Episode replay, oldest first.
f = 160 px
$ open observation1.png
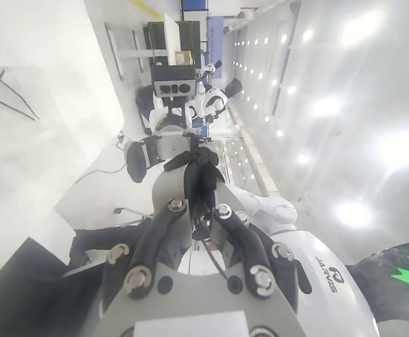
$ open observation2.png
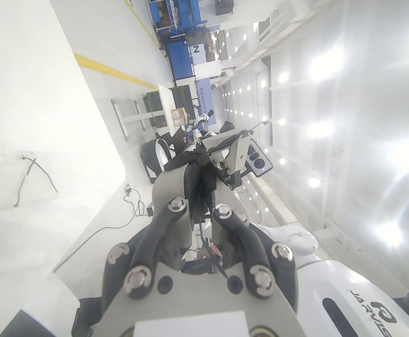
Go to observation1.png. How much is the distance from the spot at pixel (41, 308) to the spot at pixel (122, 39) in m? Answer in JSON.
{"answer_m": 2.36}

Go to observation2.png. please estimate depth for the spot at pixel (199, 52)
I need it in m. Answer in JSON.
{"answer_m": 5.58}

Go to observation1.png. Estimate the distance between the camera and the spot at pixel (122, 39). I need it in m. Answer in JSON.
{"answer_m": 1.85}

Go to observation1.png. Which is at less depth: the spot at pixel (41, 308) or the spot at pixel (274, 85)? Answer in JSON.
{"answer": "spot at pixel (41, 308)"}

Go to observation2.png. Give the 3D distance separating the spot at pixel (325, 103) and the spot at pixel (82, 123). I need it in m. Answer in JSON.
{"answer_m": 4.64}

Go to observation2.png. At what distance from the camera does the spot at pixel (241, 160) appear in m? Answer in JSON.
{"answer_m": 0.18}

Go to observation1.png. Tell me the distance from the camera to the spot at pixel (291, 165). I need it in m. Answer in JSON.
{"answer_m": 5.09}

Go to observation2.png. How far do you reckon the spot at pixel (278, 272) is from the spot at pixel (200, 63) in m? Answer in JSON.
{"answer_m": 6.75}

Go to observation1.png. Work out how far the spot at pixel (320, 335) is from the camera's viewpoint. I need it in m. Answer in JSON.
{"answer_m": 0.31}

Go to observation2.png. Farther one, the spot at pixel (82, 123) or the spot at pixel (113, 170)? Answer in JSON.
{"answer": "spot at pixel (113, 170)"}

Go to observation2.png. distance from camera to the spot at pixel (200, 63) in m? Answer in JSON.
{"answer_m": 5.70}

